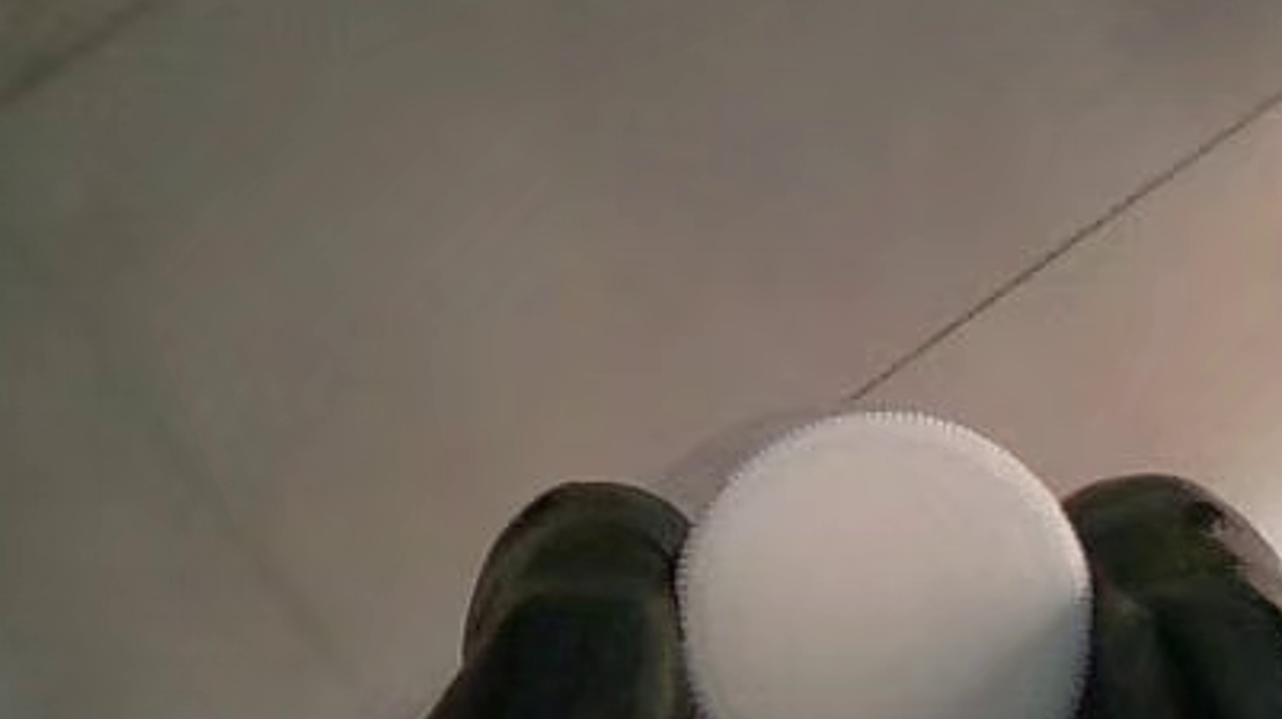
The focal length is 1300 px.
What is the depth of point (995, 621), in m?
0.084
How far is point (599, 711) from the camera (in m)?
0.070
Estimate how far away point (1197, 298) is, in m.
0.608
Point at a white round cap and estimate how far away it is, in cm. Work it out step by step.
Location: (880, 579)
Opposite edges: (682, 621), (1088, 621)
Span in the image = 1088 - 682 = 406 px
True span ≈ 2.7 cm
Depth = focal length × true span / span in the image = 1300 × 2.7 / 406 = 8.6 cm
